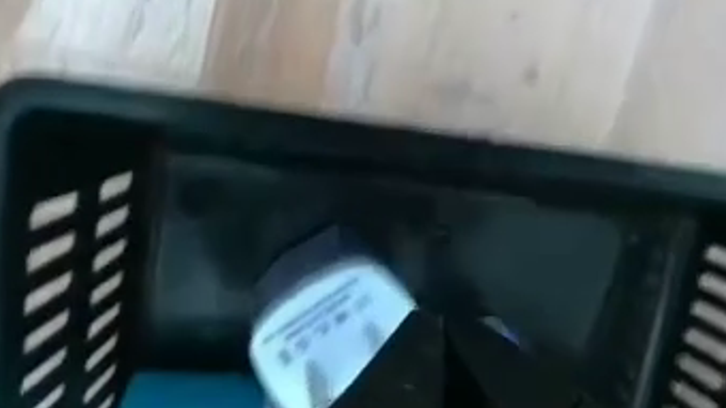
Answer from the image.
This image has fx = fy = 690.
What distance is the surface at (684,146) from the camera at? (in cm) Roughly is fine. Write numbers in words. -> Sixteen centimetres
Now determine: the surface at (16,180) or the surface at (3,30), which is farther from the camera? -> The surface at (3,30)
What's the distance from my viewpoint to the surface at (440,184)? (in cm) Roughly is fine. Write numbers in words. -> Sixteen centimetres
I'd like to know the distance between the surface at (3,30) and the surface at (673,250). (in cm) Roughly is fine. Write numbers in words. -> Sixteen centimetres
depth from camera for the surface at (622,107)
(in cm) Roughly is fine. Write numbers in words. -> Sixteen centimetres
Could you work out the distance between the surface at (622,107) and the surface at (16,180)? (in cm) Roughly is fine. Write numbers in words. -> Thirteen centimetres
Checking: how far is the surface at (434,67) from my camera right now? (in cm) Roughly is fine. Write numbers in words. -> Fifteen centimetres
